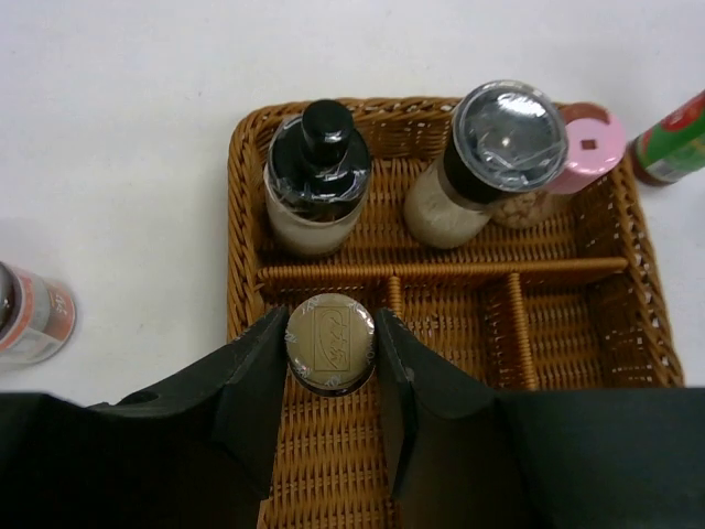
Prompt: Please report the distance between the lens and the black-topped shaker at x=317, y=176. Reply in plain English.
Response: Looking through the camera, the black-topped shaker at x=317, y=176 is about 22.6 centimeters away.

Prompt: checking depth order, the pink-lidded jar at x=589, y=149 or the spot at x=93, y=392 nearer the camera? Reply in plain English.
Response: Of the pink-lidded jar at x=589, y=149 and the spot at x=93, y=392, the camera is closer to the pink-lidded jar at x=589, y=149.

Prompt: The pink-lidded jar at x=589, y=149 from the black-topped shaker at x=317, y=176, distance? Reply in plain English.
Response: The actual distance between the pink-lidded jar at x=589, y=149 and the black-topped shaker at x=317, y=176 is close to 16.3 centimeters.

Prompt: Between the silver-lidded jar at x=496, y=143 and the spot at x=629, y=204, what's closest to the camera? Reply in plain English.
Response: Of the silver-lidded jar at x=496, y=143 and the spot at x=629, y=204, the lower depth value goes to the silver-lidded jar at x=496, y=143.

